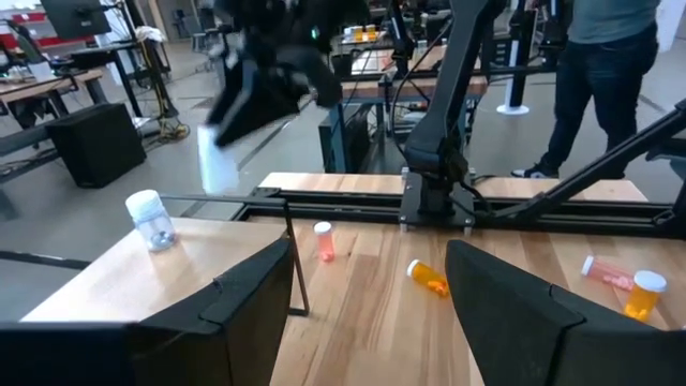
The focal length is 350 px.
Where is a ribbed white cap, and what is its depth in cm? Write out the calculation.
Location: (144, 203)
Edges: (129, 210), (160, 199)
Span in pixels = sqrt((160 - 129)^2 + (210 - 199)^2) = 33 px
Physical span: about 3.3 cm
Distance from the camera = focal length * physical span / span in pixels = 350 * 3.3 / 33 = 35.0 cm
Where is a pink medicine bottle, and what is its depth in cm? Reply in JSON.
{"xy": [596, 269], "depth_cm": 46.9}
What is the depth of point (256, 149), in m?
3.379
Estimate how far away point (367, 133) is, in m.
2.420
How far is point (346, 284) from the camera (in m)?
0.516
